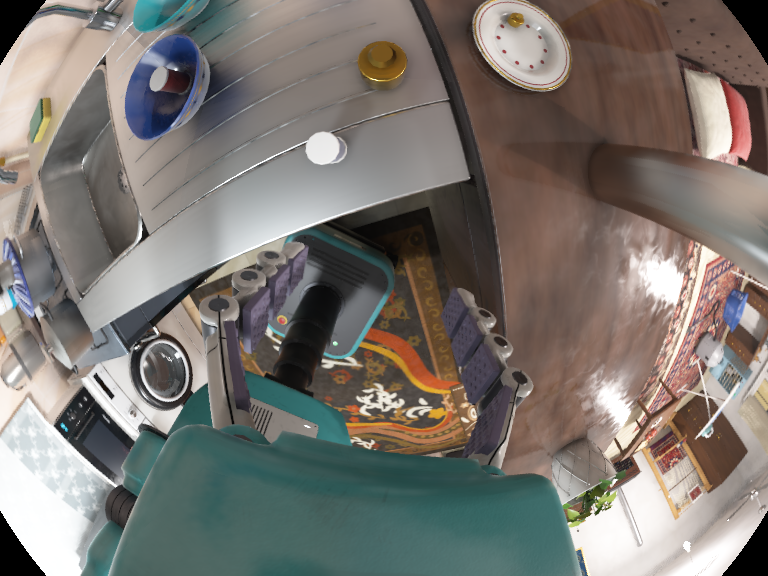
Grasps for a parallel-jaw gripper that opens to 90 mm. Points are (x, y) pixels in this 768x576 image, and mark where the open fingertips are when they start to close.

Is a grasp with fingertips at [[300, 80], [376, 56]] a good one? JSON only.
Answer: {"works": false, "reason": "finger_hits_object"}

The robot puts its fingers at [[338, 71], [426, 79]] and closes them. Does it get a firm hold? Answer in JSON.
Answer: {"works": true}

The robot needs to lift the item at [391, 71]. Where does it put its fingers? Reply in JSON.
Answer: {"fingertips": [[349, 72], [415, 69]]}

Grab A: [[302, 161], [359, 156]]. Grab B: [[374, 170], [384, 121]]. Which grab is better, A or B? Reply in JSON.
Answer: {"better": "A", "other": "misses"}

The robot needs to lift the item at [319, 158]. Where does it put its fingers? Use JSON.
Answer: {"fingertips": [[325, 174], [335, 124]]}

